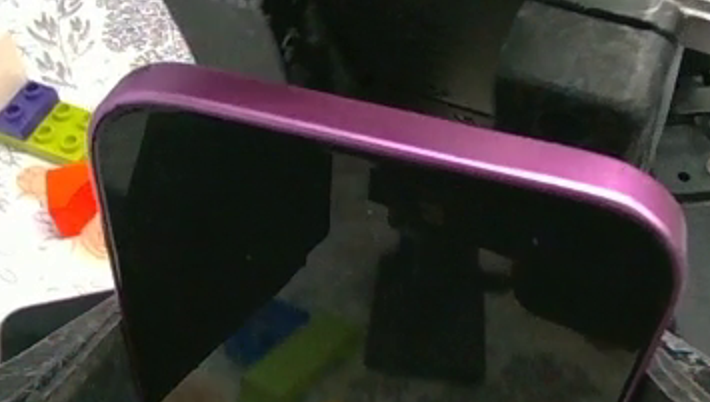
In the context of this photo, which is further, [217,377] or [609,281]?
[217,377]

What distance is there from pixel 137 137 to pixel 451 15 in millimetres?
49

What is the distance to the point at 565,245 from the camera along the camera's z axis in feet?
0.306

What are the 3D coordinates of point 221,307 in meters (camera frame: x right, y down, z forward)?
(-0.018, 0.014, 0.116)

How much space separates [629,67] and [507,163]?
1.05 inches

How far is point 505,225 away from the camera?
0.094m

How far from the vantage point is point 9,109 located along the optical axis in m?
0.450

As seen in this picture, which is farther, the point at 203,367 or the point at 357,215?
the point at 203,367

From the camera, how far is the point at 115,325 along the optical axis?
12.3 centimetres

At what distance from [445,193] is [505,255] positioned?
11 millimetres

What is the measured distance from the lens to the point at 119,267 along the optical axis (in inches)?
4.61

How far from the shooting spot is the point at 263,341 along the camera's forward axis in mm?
119

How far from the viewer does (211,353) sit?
12.3 centimetres

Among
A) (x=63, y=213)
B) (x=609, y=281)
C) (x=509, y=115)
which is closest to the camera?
(x=609, y=281)

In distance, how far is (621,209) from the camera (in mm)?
88

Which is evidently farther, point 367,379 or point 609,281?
point 367,379

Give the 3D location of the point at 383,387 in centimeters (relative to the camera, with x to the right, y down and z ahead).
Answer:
(0.4, 2.6, 11.8)

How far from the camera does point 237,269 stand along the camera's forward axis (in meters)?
0.111

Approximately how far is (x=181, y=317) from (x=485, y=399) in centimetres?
4.3

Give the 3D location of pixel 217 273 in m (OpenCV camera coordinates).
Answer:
(-0.018, 0.009, 0.113)

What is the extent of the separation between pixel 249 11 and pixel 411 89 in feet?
0.119

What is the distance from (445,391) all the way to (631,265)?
35 mm

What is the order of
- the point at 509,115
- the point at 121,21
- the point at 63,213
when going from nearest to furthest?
the point at 509,115
the point at 63,213
the point at 121,21
